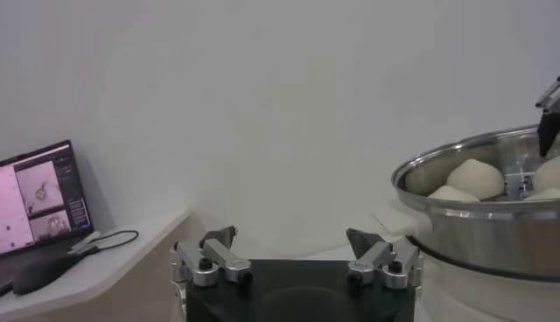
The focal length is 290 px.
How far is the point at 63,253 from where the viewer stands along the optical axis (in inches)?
23.05

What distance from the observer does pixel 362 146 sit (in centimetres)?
68.1

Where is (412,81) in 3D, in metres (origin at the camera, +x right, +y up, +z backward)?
(0.295, 0.181, -0.644)

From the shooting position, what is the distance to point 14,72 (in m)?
0.736

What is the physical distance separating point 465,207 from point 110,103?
2.575 ft

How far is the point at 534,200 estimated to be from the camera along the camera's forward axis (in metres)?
0.235

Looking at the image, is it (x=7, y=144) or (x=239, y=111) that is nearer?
(x=239, y=111)

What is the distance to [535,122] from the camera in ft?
2.049

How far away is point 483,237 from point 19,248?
3.343 feet

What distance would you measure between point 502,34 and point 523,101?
0.494ft

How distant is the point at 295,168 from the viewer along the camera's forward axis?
70.8 centimetres

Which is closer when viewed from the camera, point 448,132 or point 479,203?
point 479,203

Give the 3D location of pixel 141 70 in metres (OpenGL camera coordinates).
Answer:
(-0.346, 0.227, -0.708)

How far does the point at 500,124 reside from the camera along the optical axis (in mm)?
635

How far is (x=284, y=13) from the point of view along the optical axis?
2.138ft

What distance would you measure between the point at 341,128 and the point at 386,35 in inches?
8.85
